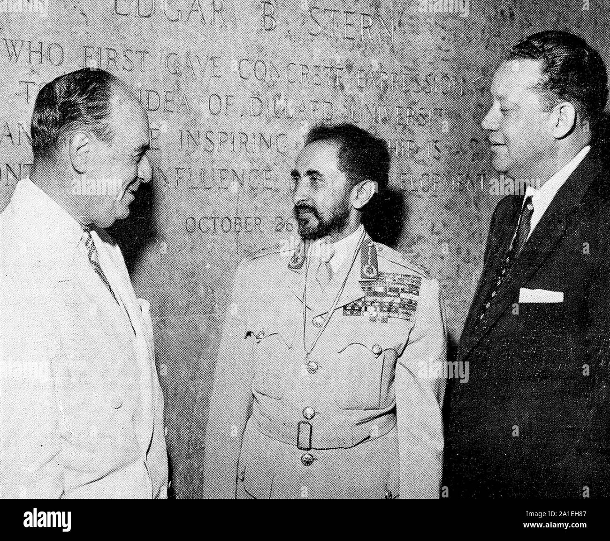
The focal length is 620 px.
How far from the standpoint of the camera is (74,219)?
5.00ft

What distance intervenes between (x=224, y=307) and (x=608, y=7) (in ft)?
4.83

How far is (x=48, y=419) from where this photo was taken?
1.45 meters

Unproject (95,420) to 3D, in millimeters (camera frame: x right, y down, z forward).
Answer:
(-509, 363, 1514)

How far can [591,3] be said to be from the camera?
1.90 m

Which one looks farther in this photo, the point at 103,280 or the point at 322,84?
the point at 322,84

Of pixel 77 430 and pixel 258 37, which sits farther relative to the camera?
pixel 258 37

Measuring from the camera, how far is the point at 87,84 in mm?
1533

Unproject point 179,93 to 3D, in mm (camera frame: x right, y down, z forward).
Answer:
(-352, -497, 1753)

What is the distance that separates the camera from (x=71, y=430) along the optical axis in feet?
4.85

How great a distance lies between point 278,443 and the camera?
1668 millimetres

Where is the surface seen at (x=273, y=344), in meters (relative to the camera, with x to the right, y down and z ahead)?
(-0.09, 0.20, 1.71)

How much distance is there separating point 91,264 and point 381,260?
77cm

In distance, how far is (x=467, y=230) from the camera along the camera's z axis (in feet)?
6.59

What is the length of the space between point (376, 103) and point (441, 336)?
0.73 m

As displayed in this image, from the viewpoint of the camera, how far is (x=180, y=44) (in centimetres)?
173

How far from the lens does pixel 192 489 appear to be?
180cm

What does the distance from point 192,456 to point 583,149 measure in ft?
4.50

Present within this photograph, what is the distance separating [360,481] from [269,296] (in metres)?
0.56
